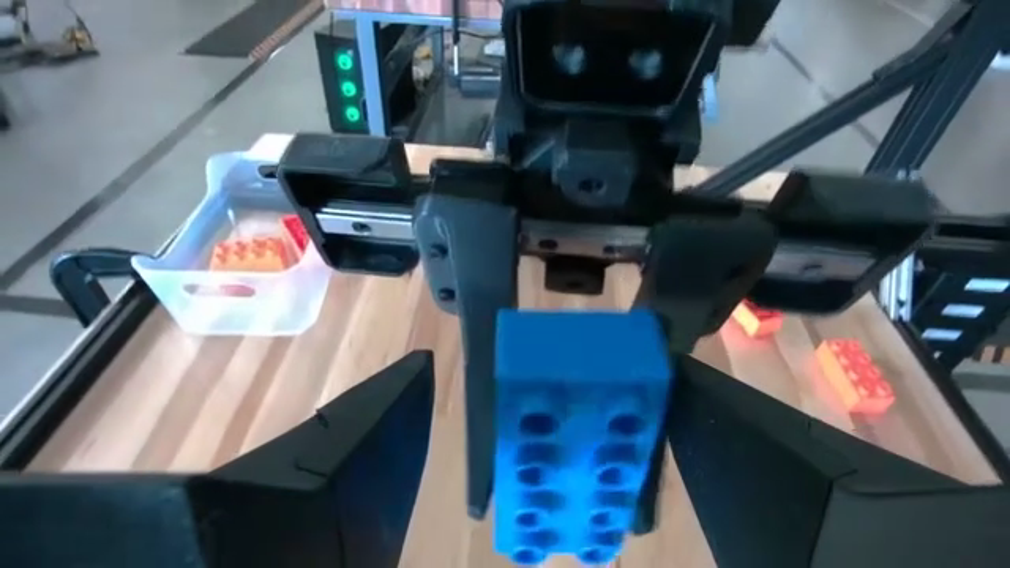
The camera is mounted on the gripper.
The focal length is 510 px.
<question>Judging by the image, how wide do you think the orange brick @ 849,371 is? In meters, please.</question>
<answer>0.040 m</answer>
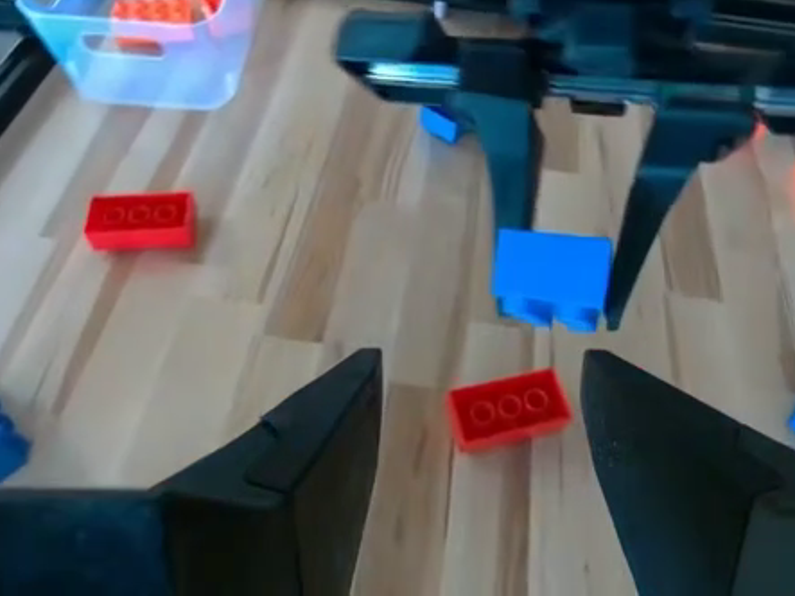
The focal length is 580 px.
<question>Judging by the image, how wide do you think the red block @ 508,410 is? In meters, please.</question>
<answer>0.035 m</answer>
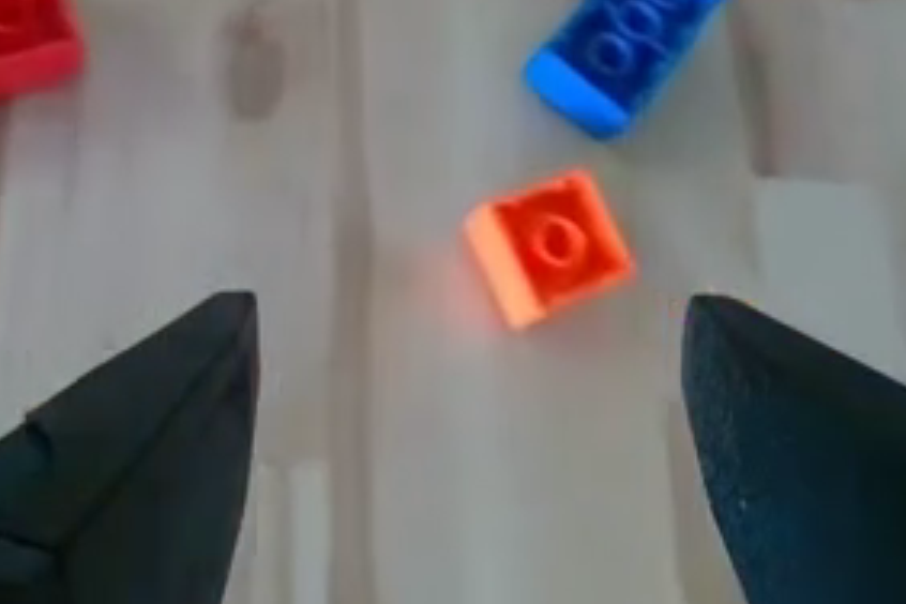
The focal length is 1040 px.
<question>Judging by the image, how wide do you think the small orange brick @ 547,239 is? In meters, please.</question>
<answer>0.037 m</answer>
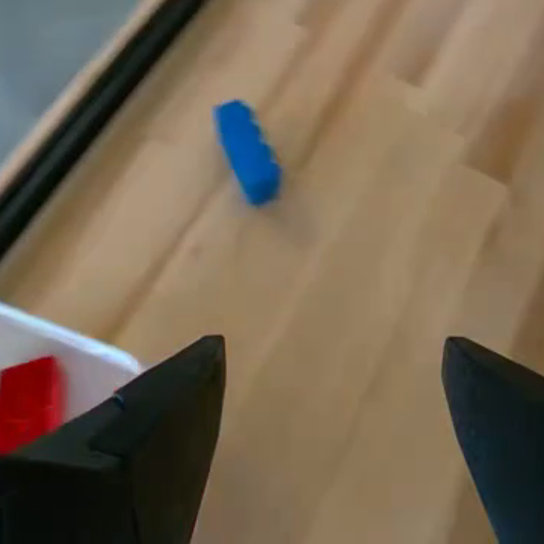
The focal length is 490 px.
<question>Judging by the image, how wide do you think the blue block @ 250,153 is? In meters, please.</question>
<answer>0.027 m</answer>
